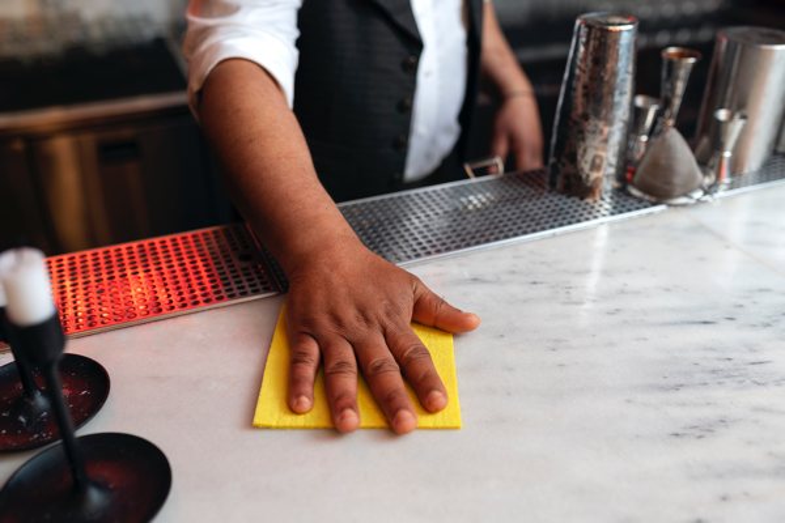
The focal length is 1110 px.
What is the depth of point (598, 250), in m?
1.02
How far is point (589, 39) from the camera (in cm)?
104.3
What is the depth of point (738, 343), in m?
0.90
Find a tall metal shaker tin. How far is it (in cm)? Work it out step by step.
Pixel: (594, 106)
Endpoints: (580, 196), (610, 13)
Size in pixels = √((610 − 580)² + (196 − 13)²) = 185 px
Real size ≈ 17.8 cm
Depth = focal length × real size / size in pixels = 1110 × 17.8 / 185 = 106.8 cm
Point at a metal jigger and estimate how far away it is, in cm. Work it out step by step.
Pixel: (674, 83)
Endpoints: (658, 134), (682, 47)
Size in pixels = √((682 − 658)² + (134 − 47)²) = 90 px
Real size ≈ 8.9 cm
Depth = focal length × real size / size in pixels = 1110 × 8.9 / 90 = 109.8 cm
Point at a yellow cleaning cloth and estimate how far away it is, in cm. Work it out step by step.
Pixel: (366, 404)
Endpoints: (259, 394), (455, 386)
Size in pixels = √((455 − 259)² + (394 − 386)²) = 196 px
Real size ≈ 14.7 cm
Depth = focal length × real size / size in pixels = 1110 × 14.7 / 196 = 83.2 cm
